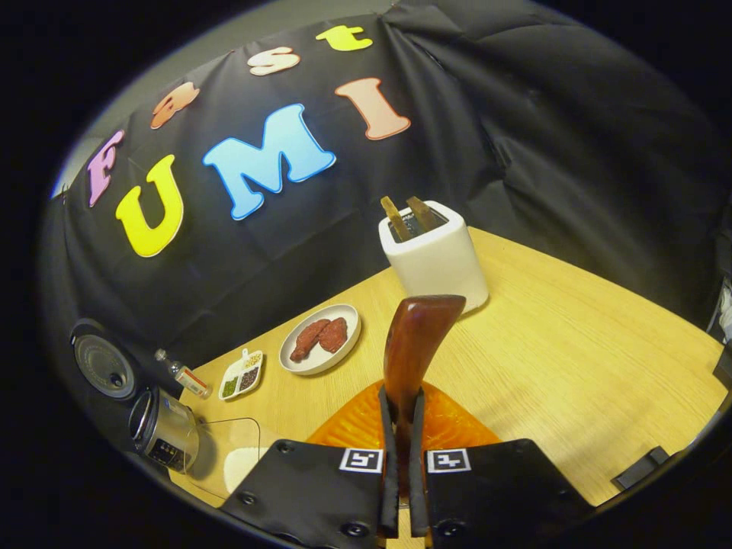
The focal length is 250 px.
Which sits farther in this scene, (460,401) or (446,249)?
(446,249)

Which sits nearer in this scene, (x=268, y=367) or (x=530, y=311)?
(x=530, y=311)

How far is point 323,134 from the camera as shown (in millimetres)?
638

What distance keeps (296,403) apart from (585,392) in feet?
1.426

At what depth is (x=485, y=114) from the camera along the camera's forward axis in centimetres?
61.8

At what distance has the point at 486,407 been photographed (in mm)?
216

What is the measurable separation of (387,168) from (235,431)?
891 millimetres

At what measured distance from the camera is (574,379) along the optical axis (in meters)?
0.175

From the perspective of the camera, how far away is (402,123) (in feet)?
2.183

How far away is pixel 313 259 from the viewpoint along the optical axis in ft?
2.451

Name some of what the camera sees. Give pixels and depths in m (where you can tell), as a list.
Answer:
- dark reddish-brown wooden spoon (416, 343): 0.095 m
- silver-and-dark rice cooker (163, 431)
- white square chopstick holder (438, 263): 0.319 m

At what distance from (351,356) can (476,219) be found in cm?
67.4

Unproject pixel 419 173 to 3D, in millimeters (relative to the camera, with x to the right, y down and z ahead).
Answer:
(167, -381, 735)

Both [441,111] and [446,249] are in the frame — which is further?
[441,111]

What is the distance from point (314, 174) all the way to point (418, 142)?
14.40 inches

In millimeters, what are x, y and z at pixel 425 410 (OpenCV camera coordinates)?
(26, 74, 98)

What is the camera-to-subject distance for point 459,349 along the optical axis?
0.321 metres

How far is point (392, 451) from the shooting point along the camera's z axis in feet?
0.224
